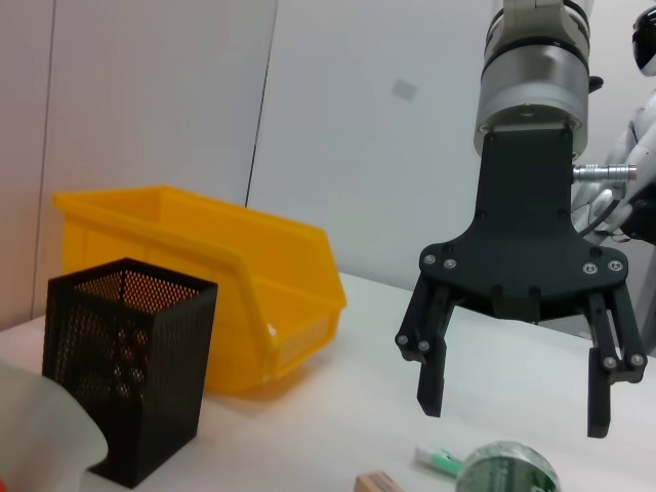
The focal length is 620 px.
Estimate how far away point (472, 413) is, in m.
0.533
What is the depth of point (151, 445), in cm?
36.7
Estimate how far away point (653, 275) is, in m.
2.118
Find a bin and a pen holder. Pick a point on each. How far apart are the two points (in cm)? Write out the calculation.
Bin: pixel (272, 265), depth ~ 58.0 cm
Pen holder: pixel (128, 322), depth ~ 33.9 cm
Difference across the image ~ 6.3 cm
Depth difference = 58.0 - 33.9 = 24.1 cm
Distance = sqrt(difference across the image**2 + depth difference**2) = sqrt(6.3**2 + 24.1**2) = 24.9 cm
